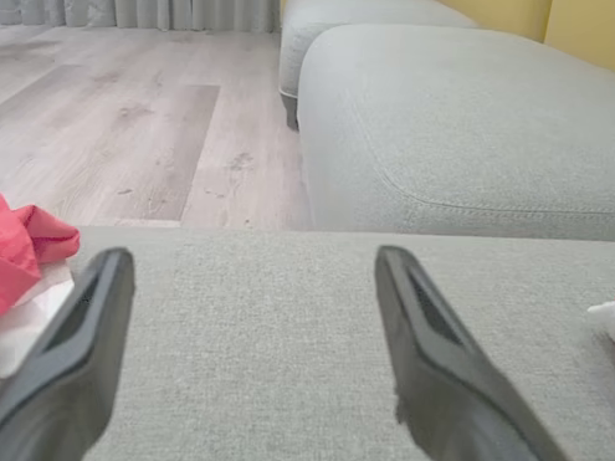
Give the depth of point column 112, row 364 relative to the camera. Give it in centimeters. I'd say 8.5 cm.
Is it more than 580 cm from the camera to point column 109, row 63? No
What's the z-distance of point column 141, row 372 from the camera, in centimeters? It's about 28.2 cm away.
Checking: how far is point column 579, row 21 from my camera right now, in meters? Approximately 1.434 m.
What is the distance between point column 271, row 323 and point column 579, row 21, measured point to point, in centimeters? That's roughly 139.0 cm.
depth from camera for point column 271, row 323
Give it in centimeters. I'd estimate 32.2 cm.
